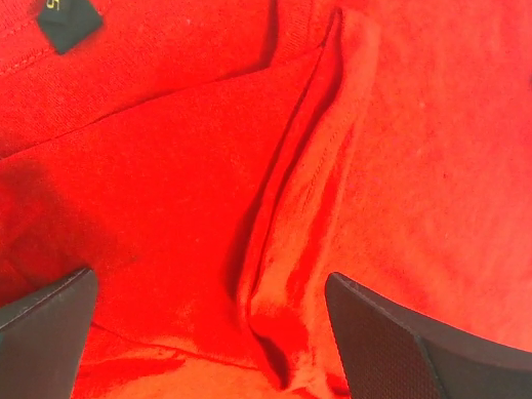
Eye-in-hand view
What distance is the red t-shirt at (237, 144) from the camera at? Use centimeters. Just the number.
15.4
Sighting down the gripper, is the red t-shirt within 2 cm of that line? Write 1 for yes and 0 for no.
0
